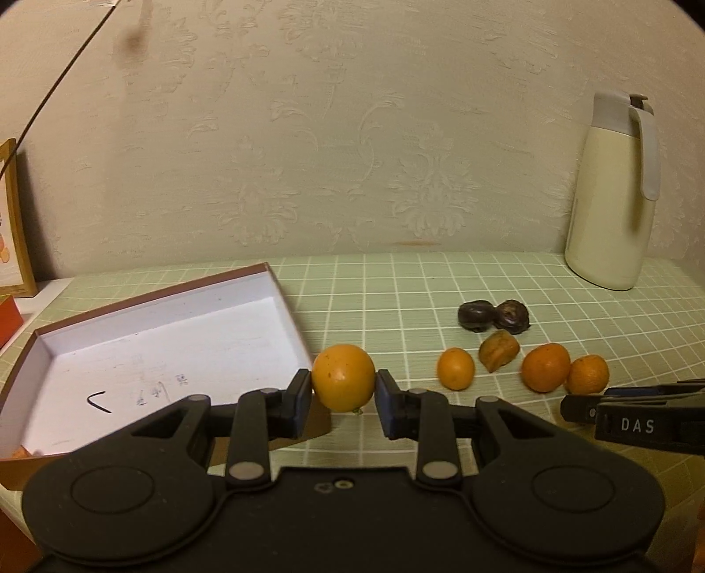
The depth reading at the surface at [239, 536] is 42 millimetres.
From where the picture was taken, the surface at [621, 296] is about 335 millimetres away.
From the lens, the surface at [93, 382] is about 258 millimetres away.
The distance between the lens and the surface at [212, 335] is 323 millimetres.
